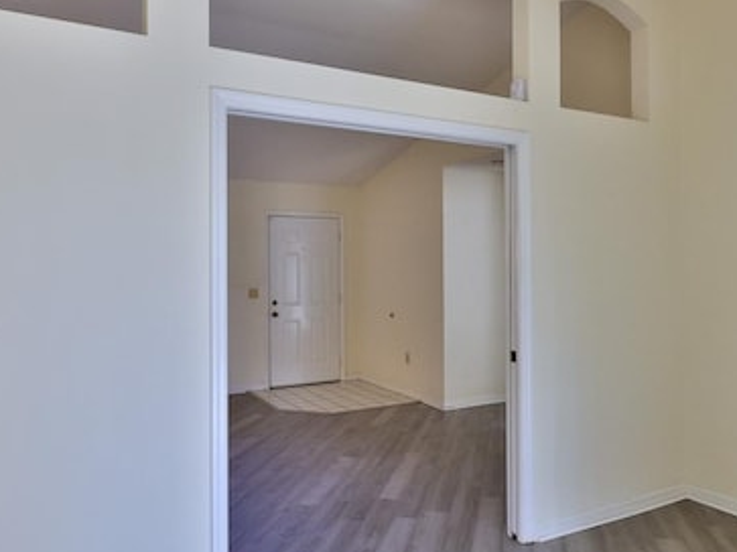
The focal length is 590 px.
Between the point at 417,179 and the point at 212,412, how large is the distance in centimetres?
432

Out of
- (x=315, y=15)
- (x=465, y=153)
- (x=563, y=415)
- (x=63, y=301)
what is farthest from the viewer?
(x=465, y=153)

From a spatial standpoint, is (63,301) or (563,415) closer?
(63,301)

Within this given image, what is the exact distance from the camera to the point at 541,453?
3.04 m

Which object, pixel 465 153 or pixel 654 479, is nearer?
pixel 654 479

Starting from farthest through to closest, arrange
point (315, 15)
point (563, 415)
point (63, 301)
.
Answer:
1. point (315, 15)
2. point (563, 415)
3. point (63, 301)

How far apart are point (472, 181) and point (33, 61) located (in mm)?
4508

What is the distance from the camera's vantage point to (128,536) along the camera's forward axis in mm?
2090

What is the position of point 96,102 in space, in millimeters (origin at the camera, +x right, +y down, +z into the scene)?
(-933, -598, 2012)

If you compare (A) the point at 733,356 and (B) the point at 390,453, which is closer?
(A) the point at 733,356

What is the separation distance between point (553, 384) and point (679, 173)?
5.27ft

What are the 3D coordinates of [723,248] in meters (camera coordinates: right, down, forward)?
(2.06, -0.16, 3.37)

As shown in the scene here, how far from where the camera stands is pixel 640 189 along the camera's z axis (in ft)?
11.2

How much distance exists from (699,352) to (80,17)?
13.9 ft

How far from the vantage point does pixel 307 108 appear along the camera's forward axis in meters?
2.41

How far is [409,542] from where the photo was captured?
9.92ft

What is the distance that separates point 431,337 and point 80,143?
439 centimetres

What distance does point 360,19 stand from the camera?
4.22 metres

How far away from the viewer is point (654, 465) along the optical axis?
3.48 meters

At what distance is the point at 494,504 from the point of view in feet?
11.5

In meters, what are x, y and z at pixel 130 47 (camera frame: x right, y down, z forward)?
(-0.84, -0.81, 2.06)

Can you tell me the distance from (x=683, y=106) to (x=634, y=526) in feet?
8.13

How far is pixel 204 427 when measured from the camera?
2201 millimetres
